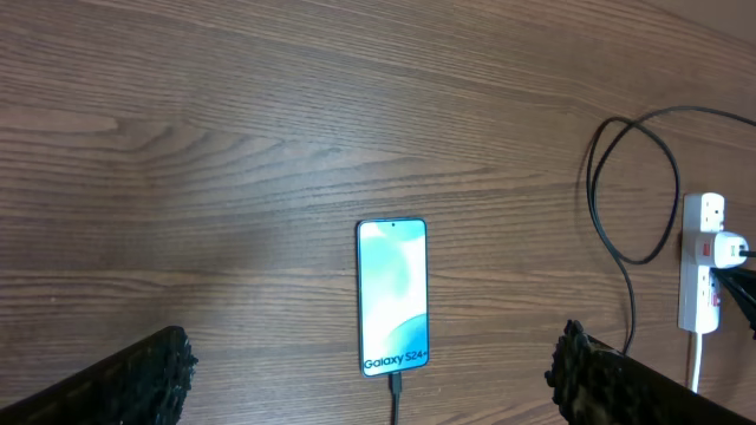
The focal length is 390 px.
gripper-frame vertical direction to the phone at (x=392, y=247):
Down.
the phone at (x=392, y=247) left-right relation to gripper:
Right.
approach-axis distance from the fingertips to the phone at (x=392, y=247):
26.5cm.
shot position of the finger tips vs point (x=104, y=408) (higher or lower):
Higher.
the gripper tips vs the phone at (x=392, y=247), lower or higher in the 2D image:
Lower.
